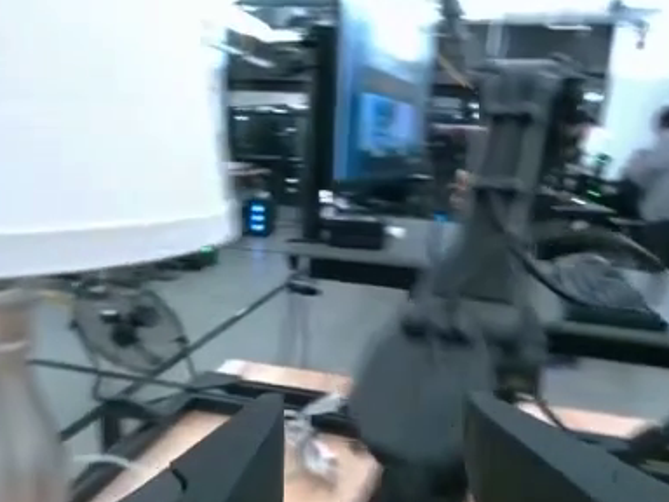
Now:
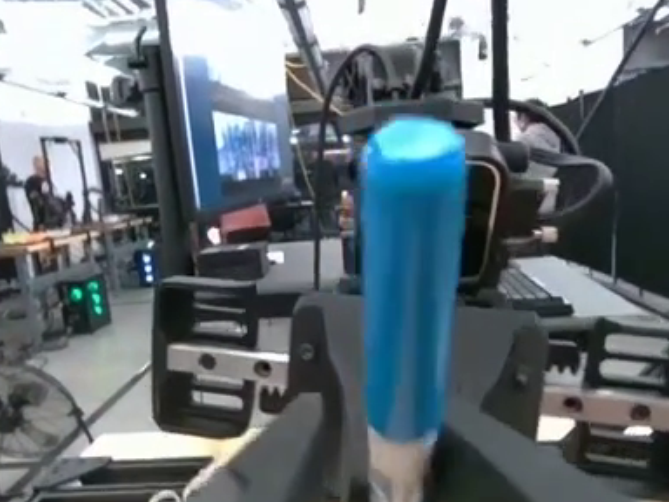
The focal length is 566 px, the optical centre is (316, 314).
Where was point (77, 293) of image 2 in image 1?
hidden
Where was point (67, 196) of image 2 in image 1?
hidden
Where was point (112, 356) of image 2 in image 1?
[216, 295]
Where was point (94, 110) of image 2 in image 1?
[231, 57]
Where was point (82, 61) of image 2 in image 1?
[230, 10]
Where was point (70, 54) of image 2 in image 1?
[220, 2]
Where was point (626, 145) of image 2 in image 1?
out of view
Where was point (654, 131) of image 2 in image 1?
out of view
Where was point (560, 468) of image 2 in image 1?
on the gripper
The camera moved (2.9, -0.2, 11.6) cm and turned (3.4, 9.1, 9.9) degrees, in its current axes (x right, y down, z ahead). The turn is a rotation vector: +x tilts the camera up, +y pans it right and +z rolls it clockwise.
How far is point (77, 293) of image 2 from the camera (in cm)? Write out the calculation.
In image 1: hidden, so can't triangulate
Estimated depth ≈ 499.7 cm
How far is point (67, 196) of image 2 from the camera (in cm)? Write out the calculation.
In image 1: hidden, so can't triangulate
Estimated depth ≈ 516.9 cm
